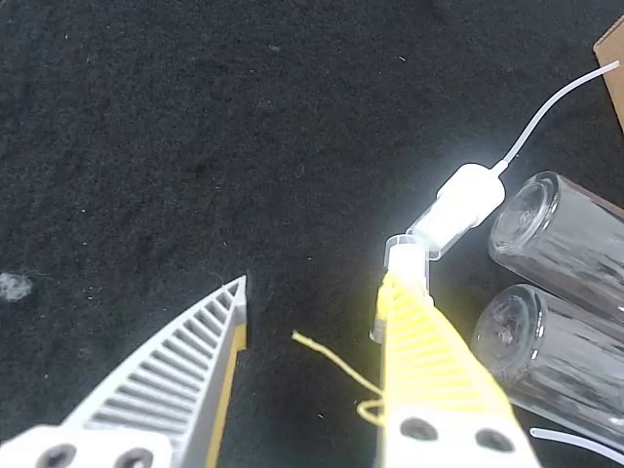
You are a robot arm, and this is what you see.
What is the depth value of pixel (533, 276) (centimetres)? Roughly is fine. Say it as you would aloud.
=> Seventeen centimetres
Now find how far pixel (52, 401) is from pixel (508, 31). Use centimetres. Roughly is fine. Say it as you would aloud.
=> Twenty-eight centimetres
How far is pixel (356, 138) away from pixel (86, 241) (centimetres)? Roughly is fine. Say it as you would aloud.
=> Twelve centimetres
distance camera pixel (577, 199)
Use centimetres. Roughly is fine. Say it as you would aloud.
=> Sixteen centimetres
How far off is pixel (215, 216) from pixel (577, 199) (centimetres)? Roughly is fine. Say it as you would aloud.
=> Fourteen centimetres
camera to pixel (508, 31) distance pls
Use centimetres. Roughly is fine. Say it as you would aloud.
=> Twenty-five centimetres
